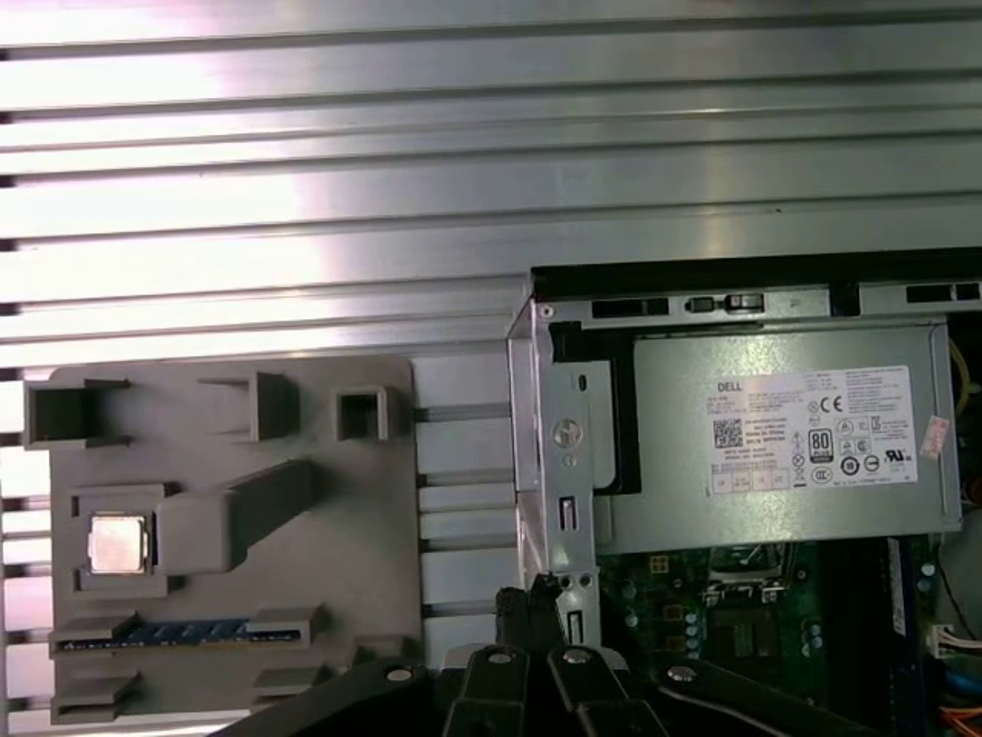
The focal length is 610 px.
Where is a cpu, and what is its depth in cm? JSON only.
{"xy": [117, 542], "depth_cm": 35.0}
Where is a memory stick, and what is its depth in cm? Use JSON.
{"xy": [192, 631], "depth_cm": 34.7}
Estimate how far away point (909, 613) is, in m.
0.33
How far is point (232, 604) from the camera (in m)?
0.36
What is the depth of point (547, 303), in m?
0.21
